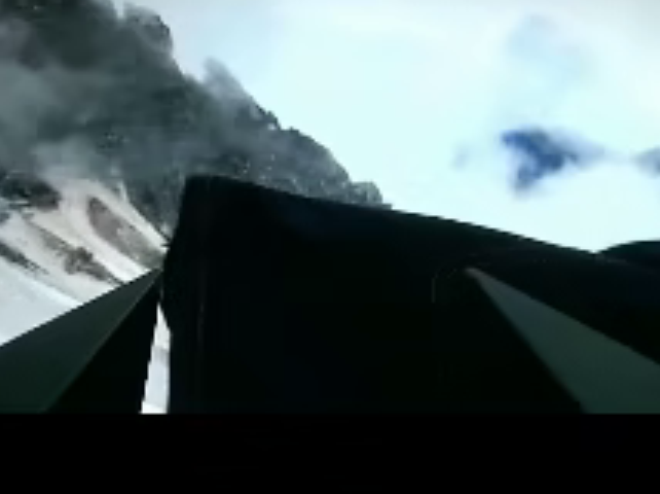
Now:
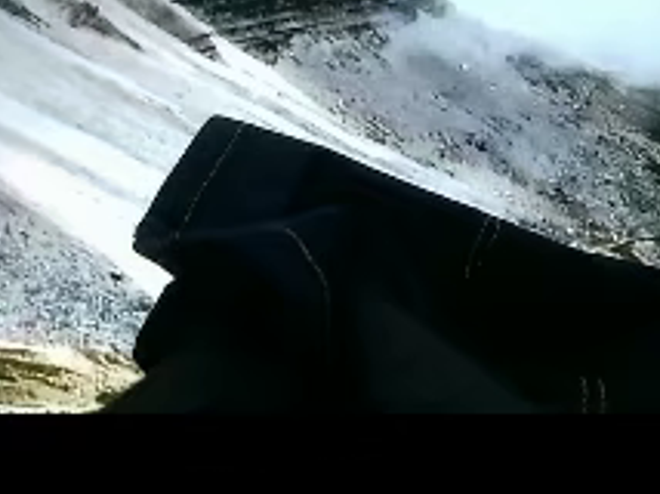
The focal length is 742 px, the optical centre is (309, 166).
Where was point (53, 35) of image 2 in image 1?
[51, 281]
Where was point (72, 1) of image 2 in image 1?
[67, 248]
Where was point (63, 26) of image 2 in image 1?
[59, 272]
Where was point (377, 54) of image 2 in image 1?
hidden
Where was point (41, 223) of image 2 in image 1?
out of view
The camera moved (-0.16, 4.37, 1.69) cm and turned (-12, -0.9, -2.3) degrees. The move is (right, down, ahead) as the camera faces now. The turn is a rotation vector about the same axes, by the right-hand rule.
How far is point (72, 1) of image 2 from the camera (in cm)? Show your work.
In image 1: (67, 248)
Lens distortion: small
Corrected for the turn = (67, 248) rotated by (12, 0.9, 2.3) degrees = (80, 83)
Parallax in y = 83 − 1 = 82 px
Pixels from centre = 83 − 166 = -83 px
Depth = (focal length × move down − pixels from centre × move ahead) ÷ parallax = (742 × 4.37 − (-83) × 1.69) ÷ 82 = (3242.54 − (-140.27)) ÷ 82 = 3382.81 ÷ 82 = 41.3 cm
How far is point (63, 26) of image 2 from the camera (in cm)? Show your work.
In image 1: (59, 272)
Lens distortion: small
Corrected for the turn = (59, 272) rotated by (12, 0.9, 2.3) degrees = (73, 106)
Parallax in y = 106 − 26 = 80 px
Pixels from centre = 106 − 166 = -60 px
Depth = (focal length × move down − pixels from centre × move ahead) ÷ parallax = (742 × 4.37 − (-60) × 1.69) ÷ 80 = (3242.54 − (-101.4)) ÷ 80 = 3343.94 ÷ 80 = 41.8 cm
